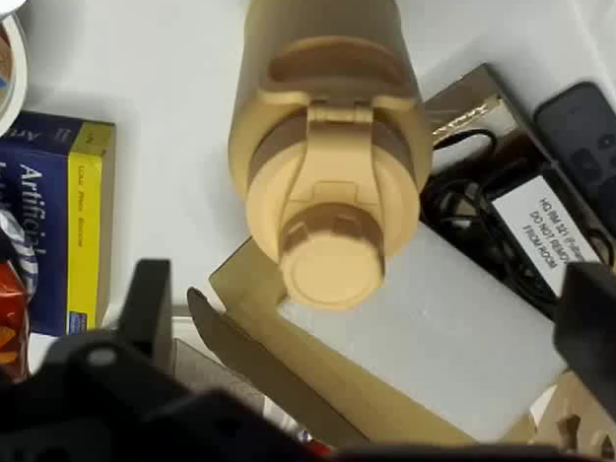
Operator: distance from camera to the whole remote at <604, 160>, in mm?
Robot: The camera is 540 millimetres from the whole remote at <604, 160>.
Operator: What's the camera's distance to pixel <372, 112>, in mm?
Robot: About 275 millimetres.
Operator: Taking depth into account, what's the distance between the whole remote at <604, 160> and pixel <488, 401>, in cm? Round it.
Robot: Approximately 21 centimetres.
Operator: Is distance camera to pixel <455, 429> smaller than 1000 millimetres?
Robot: yes
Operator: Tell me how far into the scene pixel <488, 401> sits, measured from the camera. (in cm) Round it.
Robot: The camera is 60 centimetres from pixel <488, 401>.
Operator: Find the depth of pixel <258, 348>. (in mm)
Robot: Approximately 536 millimetres.
